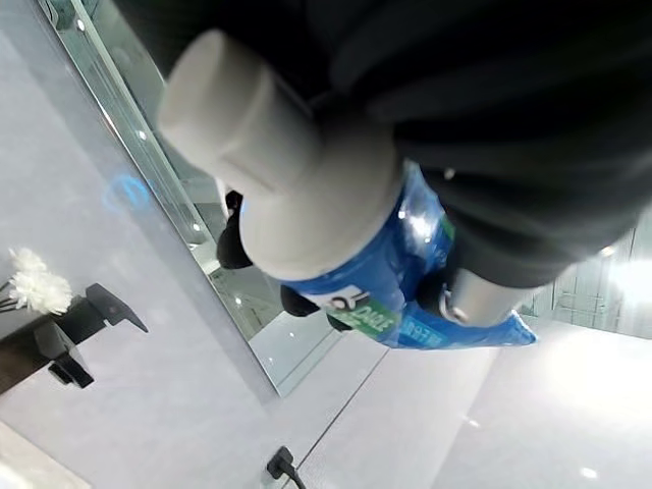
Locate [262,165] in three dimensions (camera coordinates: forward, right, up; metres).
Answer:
(0.071, -0.016, 0.022)

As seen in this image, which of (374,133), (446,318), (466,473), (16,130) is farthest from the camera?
(466,473)

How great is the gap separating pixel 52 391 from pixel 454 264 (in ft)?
1.809

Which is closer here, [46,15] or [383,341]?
[383,341]

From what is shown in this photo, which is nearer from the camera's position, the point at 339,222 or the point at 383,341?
the point at 339,222

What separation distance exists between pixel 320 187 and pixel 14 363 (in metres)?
0.410

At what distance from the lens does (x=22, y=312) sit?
33.5 centimetres

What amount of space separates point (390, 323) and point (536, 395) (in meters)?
1.141

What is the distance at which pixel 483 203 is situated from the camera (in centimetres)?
6.8

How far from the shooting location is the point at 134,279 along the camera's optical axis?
473mm

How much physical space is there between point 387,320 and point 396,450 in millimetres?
925

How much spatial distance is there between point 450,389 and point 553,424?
0.288 m

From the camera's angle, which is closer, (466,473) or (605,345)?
(466,473)

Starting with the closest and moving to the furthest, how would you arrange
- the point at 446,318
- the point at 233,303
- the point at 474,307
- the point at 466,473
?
the point at 474,307 < the point at 446,318 < the point at 233,303 < the point at 466,473

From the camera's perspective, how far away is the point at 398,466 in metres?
0.896

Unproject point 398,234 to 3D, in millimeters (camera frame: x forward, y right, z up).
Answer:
(102, 21, 9)

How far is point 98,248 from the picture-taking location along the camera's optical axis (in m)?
0.433

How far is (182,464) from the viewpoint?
22.75 inches

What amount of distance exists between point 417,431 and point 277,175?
3.430ft

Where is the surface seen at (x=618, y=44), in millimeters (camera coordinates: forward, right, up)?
(40, 36, 28)

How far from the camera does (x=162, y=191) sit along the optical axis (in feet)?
1.610

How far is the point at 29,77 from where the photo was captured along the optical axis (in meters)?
0.360

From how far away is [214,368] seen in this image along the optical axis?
0.591m
